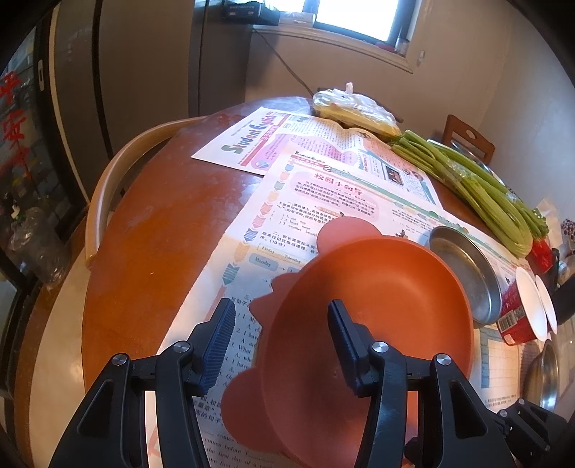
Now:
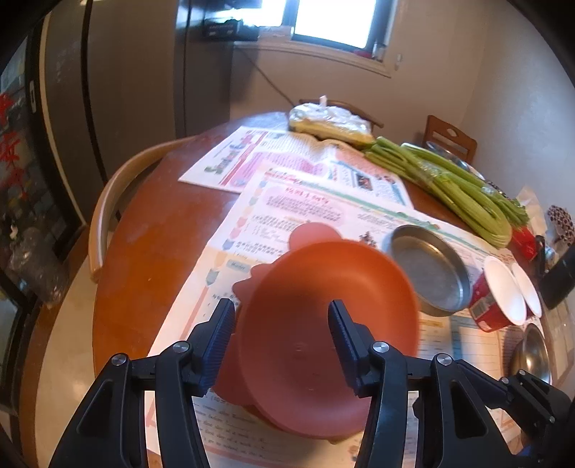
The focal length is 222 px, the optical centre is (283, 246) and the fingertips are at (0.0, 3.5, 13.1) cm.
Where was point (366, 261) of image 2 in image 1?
[412, 262]
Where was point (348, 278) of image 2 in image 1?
[389, 280]
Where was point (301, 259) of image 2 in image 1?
[339, 257]
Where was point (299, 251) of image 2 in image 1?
[338, 248]
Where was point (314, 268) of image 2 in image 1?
[353, 268]
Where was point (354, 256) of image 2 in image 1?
[399, 256]
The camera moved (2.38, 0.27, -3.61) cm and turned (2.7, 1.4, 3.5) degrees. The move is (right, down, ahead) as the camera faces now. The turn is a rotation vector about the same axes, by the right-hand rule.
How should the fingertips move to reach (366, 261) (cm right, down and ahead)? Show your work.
Match in image 1: (412, 262)
Lens distortion: too large to triangulate
Estimated depth ≈ 17.8 cm
Right of the camera ≈ 7.0 cm
Down from the camera ≈ 1.3 cm
From the fingertips = (right, down, depth) - fingertips = (7.0, 1.3, 17.8) - (0.0, 3.5, 13.1) = (7.0, -2.2, 4.7) cm
Between the fingers? no
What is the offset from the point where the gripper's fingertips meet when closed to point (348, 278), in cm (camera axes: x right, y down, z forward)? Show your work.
Match in image 1: (389, 280)
Lens distortion: too large to triangulate
Estimated depth ≈ 18.0 cm
Right of the camera ≈ 5.4 cm
Down from the camera ≈ 2.7 cm
From the fingertips = (right, down, depth) - fingertips = (5.4, 2.7, 18.0) - (0.0, 3.5, 13.1) = (5.4, -0.8, 4.9) cm
Between the fingers? no
